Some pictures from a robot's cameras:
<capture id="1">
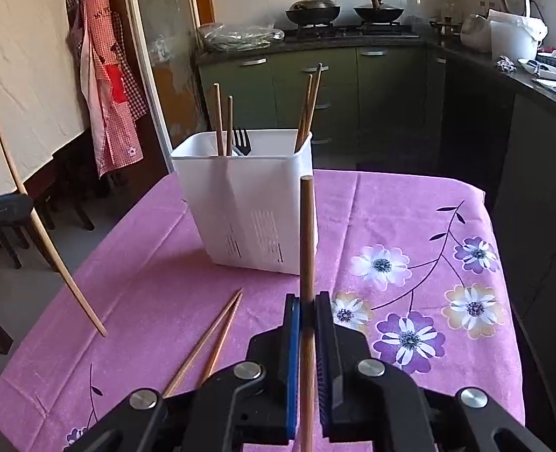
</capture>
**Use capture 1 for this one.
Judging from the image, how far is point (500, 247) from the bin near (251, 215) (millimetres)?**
Roughly 1106 mm.

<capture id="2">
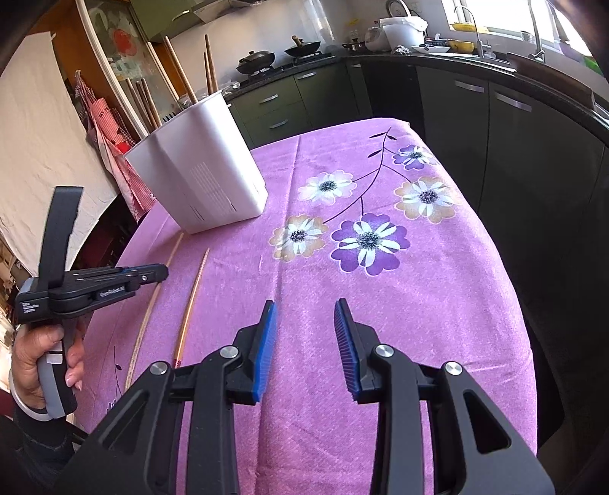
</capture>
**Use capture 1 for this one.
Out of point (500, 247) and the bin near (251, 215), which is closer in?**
The bin near (251, 215).

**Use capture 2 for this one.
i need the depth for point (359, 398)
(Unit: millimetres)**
Roughly 67 mm.

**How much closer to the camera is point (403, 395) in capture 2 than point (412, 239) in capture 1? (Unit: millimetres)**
349 mm.

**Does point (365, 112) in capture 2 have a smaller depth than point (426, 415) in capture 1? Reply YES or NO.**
NO.

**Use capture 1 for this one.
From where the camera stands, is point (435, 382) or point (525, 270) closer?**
Point (435, 382).

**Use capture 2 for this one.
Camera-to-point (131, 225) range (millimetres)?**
Roughly 1797 mm.

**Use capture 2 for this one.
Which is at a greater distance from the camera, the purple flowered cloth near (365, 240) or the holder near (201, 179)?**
The holder.

